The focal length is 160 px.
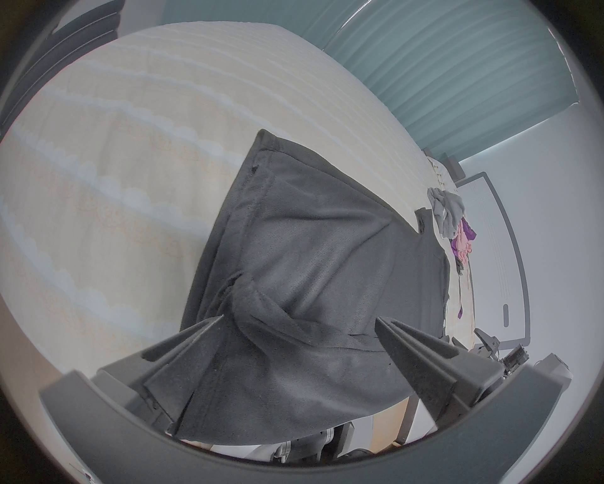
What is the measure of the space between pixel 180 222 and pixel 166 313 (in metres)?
0.064

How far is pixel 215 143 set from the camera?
13.2 cm

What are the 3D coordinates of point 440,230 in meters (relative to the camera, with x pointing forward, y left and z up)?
(0.512, -0.538, 0.045)

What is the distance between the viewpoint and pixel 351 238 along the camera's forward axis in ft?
0.617

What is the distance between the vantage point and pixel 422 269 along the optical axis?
0.297 m

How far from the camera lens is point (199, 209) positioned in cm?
11.3

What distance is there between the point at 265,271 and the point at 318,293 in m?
0.055

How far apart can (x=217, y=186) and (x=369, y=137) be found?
40.0 cm

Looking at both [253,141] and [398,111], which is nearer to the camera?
[253,141]

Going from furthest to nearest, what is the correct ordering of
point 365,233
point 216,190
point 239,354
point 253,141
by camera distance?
point 365,233 > point 253,141 > point 216,190 > point 239,354

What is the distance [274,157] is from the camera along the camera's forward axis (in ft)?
0.510

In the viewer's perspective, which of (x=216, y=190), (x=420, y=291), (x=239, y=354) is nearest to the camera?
(x=239, y=354)

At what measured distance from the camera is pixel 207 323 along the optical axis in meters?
0.075

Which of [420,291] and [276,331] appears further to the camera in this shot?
[420,291]

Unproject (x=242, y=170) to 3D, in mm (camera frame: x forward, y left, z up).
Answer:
(140, 55, 67)

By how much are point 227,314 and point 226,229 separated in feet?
0.198

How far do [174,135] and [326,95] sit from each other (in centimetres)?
36.1

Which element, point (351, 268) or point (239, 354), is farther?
point (351, 268)

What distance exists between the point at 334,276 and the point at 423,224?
1.153ft

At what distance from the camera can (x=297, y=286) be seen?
0.136 metres

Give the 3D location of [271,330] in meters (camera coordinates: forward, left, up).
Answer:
(0.111, 0.022, -0.066)

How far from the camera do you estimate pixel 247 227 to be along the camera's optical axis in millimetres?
125

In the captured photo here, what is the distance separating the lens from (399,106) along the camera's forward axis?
104.3 centimetres
